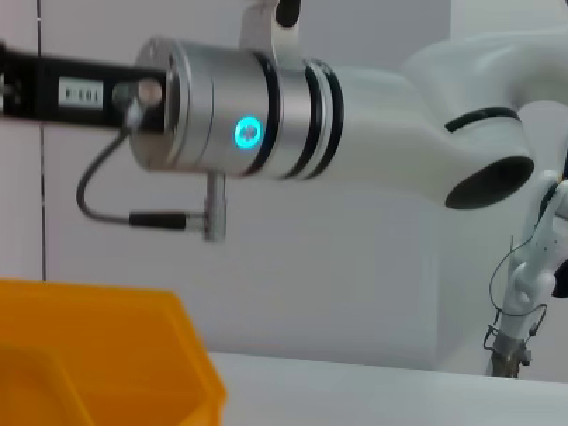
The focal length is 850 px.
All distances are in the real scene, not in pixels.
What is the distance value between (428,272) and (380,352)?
89 mm

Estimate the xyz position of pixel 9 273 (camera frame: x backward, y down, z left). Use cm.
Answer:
(-80.8, 5.7, 25.9)

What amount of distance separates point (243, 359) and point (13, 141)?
29.9 cm

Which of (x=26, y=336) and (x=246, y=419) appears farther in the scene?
(x=246, y=419)

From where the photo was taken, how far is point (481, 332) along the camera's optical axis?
7.487 feet

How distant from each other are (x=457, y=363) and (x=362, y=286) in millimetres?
1595

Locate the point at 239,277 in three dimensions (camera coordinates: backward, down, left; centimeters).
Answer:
(-82.9, 6.3, 4.3)

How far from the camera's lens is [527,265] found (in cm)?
190.9

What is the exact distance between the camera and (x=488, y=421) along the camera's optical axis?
64.1 centimetres

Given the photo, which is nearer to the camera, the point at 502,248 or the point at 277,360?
the point at 277,360

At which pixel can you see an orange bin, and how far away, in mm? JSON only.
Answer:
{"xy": [20, 419], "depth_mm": 387}

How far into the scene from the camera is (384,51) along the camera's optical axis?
785mm

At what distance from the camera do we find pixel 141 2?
0.828 m

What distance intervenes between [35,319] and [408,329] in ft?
1.288

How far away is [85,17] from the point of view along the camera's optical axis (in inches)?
33.13

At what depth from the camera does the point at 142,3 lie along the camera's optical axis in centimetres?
82.8

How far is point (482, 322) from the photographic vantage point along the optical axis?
227.9 cm
